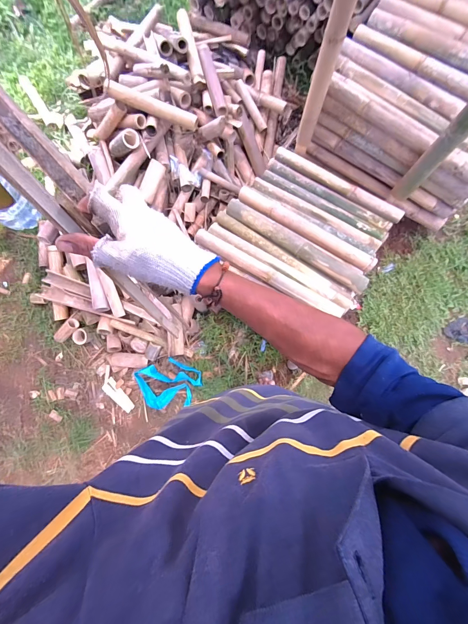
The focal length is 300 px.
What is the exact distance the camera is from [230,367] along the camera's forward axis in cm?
153.6

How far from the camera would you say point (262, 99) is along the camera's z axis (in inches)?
68.89

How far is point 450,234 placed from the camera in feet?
5.70

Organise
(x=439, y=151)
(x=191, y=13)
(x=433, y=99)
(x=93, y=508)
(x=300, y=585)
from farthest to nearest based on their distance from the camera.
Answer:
(x=191, y=13) > (x=433, y=99) > (x=439, y=151) > (x=93, y=508) > (x=300, y=585)

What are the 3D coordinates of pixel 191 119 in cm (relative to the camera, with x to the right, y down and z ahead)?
(-20.7, -93.1, 146.1)

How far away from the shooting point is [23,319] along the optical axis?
1.64m

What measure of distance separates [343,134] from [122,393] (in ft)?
5.57

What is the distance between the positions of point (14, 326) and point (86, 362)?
0.45 meters

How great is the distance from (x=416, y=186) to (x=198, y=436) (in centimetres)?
150.4

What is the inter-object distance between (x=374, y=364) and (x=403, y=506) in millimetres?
161

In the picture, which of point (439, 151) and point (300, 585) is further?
point (439, 151)

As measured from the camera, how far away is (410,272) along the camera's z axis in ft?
5.38

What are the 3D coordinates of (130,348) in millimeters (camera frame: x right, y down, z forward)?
(-534, 189, 1556)

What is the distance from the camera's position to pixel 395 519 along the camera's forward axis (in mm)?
169

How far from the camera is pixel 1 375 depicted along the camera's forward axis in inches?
62.66

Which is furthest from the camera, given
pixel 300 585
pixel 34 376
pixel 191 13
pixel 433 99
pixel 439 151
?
pixel 191 13

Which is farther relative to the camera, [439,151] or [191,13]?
[191,13]

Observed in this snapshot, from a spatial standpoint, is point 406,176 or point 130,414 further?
point 130,414

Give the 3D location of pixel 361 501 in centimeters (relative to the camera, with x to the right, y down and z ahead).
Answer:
(7.1, 10.6, 16.9)

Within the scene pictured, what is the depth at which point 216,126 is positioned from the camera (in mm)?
1462

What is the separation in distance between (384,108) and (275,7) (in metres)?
1.02

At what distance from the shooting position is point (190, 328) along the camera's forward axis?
5.066 ft

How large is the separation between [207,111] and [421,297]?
4.894 feet
